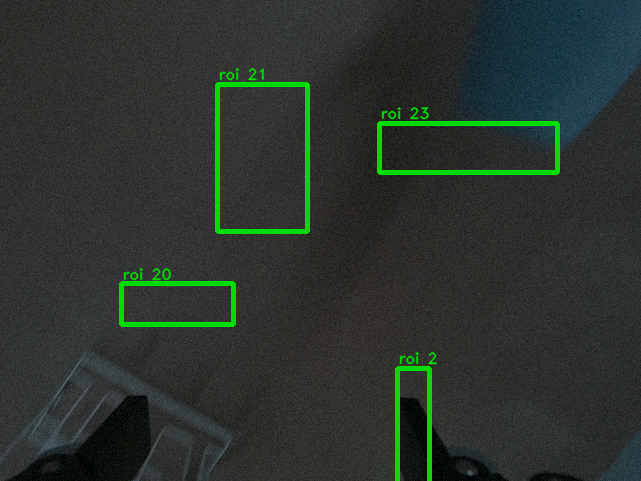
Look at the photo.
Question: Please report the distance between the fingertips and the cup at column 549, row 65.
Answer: The gap is 25.0 centimeters.

